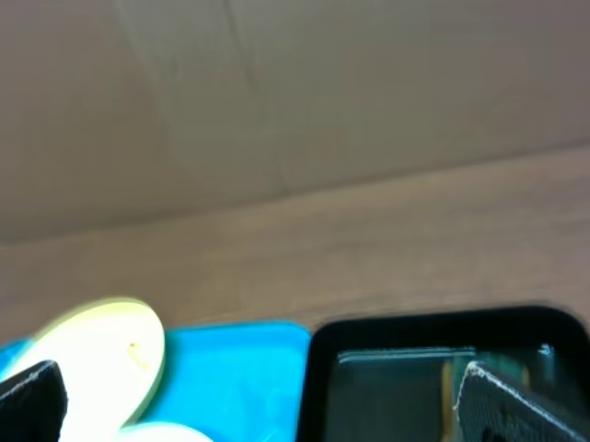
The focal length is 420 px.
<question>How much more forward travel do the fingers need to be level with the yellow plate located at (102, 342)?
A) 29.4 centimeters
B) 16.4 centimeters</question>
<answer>A) 29.4 centimeters</answer>
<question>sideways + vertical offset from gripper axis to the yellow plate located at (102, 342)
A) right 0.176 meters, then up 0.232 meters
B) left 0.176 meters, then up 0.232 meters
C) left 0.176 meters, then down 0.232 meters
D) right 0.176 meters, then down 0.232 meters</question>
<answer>C) left 0.176 meters, then down 0.232 meters</answer>
